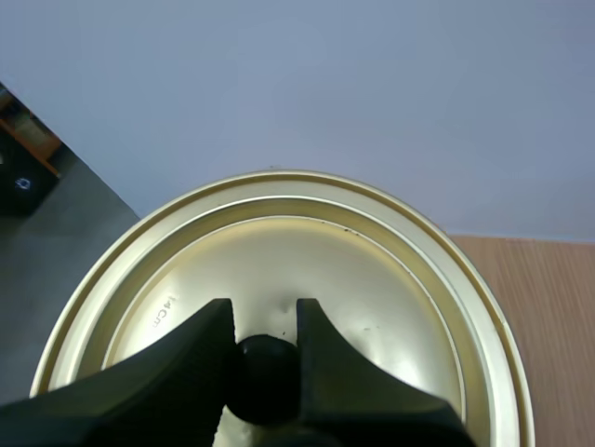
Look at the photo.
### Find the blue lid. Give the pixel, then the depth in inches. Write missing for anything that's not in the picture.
missing

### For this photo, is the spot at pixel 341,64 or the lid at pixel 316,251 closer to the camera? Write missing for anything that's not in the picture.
the lid at pixel 316,251

